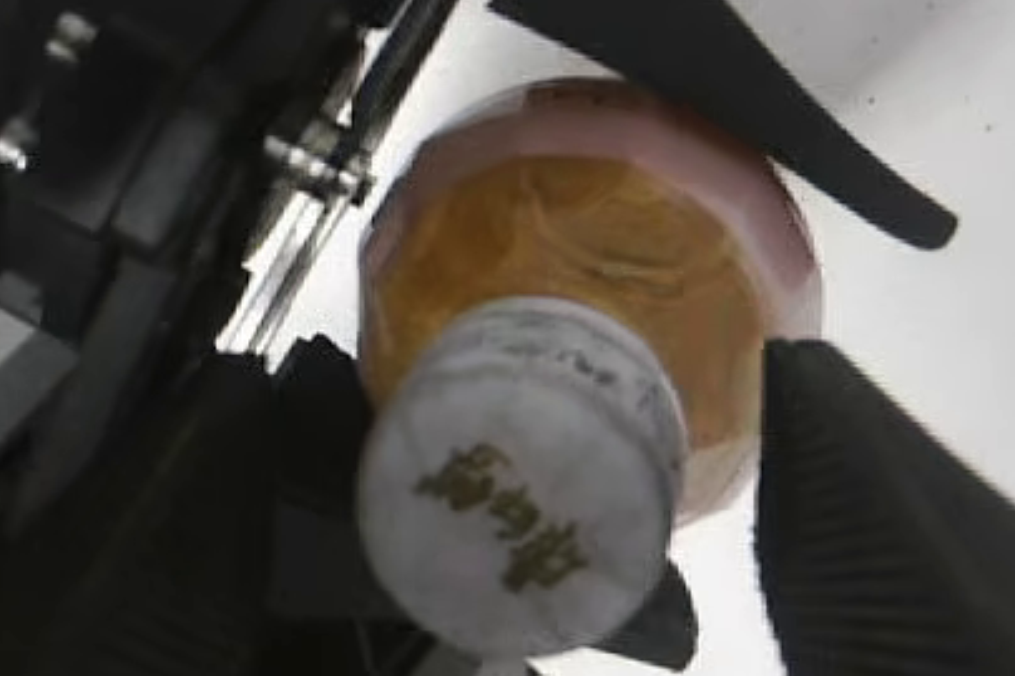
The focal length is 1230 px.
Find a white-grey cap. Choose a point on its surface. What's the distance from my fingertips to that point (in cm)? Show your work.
Where the fingertips would meet: pixel (516, 440), depth ≈ 12.1 cm
White-grey cap: pixel (526, 453), depth ≈ 10.5 cm
Forward = object depth - fingertip depth = 10.5 - 12.1 = -1.6 cm
Right of the fingertips ≈ 0.1 cm
Down from the fingertips ≈ -0.2 cm
Distance = sqrt(forward^2 + right^2 + down^2) = sqrt((-1.6)^2 + 0.1^2 + (-0.2)^2) = 1.6 cm
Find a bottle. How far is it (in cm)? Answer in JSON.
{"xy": [586, 265], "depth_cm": 14.2}
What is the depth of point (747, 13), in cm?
31.3
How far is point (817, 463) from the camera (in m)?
0.099
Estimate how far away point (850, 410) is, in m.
0.102
